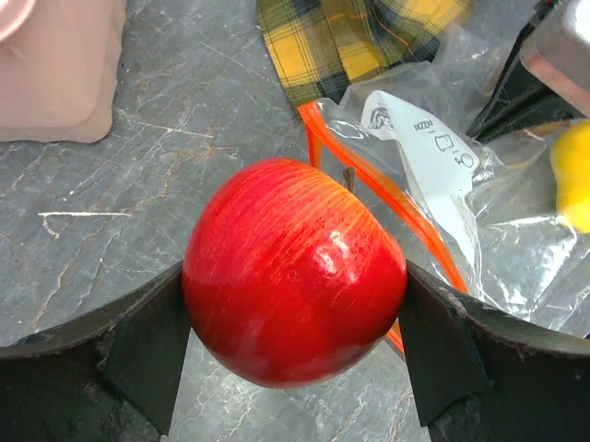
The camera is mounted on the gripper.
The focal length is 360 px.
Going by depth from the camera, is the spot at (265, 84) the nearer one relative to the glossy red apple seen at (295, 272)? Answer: Nope
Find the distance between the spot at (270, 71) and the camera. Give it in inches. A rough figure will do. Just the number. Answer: 12
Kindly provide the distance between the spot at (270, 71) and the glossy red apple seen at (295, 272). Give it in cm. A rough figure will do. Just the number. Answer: 26
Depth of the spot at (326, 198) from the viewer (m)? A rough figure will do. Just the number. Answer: 0.11
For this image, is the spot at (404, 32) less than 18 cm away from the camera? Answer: Nope
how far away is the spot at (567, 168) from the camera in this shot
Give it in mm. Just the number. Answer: 271
